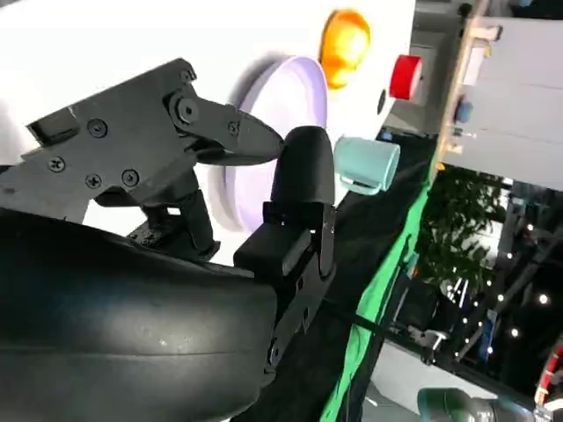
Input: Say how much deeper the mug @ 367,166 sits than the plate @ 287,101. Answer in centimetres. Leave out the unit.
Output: 18
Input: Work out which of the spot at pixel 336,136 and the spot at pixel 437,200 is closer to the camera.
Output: spot at pixel 336,136
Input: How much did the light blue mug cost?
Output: The photo can't tell us what the mug cost.
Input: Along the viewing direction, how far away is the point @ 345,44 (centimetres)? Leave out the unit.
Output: 42
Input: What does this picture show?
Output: A black robotic gripper reaches over a white table holding a pale purple dish, a light blue mug, a shiny orange object and a red object, with a cluttered room beyond.
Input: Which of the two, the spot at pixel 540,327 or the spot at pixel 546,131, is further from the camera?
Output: spot at pixel 540,327
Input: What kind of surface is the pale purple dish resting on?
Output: A plain white tabletop
